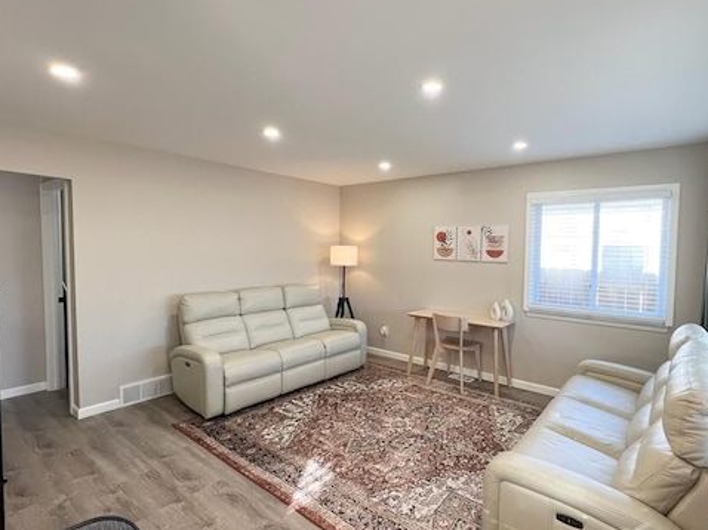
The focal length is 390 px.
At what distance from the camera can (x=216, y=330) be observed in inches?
159

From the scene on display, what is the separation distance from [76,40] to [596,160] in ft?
12.6

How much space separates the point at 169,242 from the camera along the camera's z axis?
13.6ft

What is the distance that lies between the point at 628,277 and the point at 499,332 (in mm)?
1344

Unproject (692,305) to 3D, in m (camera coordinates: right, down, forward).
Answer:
(2.88, 0.34, 2.99)

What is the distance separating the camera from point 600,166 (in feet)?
11.2

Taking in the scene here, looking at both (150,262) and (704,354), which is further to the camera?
(150,262)

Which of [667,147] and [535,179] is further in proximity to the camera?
[535,179]

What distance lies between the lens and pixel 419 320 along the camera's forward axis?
15.4 ft

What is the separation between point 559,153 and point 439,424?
2.66 metres

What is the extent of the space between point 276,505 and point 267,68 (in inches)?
95.3

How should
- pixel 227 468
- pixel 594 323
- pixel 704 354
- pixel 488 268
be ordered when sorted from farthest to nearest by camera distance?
pixel 488 268, pixel 594 323, pixel 227 468, pixel 704 354

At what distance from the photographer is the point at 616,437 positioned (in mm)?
2061

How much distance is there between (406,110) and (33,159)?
294 centimetres

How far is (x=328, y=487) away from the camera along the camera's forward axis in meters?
2.45

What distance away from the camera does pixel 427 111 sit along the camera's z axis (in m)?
2.55

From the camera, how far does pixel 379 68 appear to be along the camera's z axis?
1993 millimetres

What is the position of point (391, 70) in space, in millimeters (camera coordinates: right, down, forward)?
(208, -1000, 2003)

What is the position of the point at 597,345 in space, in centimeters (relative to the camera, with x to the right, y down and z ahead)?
(234, 77, 347)

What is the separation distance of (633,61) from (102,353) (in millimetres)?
4452

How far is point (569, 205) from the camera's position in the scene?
3.64 meters

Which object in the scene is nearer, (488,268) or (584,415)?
(584,415)

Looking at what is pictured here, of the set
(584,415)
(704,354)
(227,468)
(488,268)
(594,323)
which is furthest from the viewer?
(488,268)
